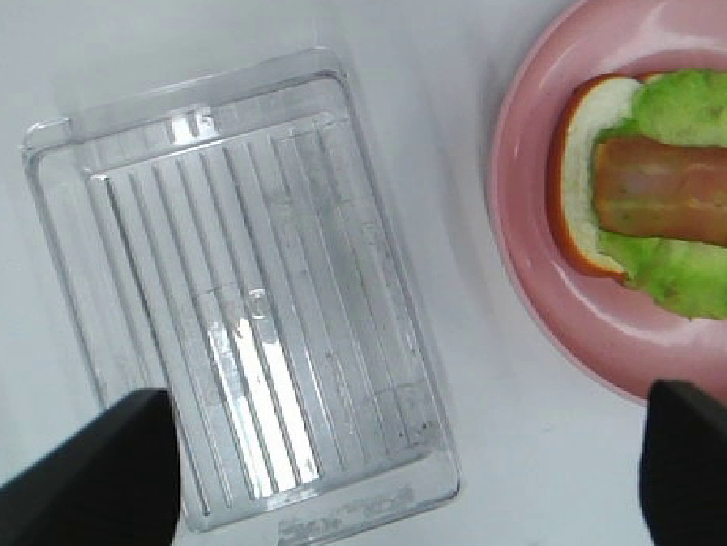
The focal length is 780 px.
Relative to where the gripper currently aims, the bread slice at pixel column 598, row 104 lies 0.091 m to the right and 0.001 m up.
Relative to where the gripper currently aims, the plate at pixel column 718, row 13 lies 0.152 m to the right and 0.039 m up.
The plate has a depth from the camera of 0.375 m.
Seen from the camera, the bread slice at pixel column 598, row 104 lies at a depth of 0.358 m.
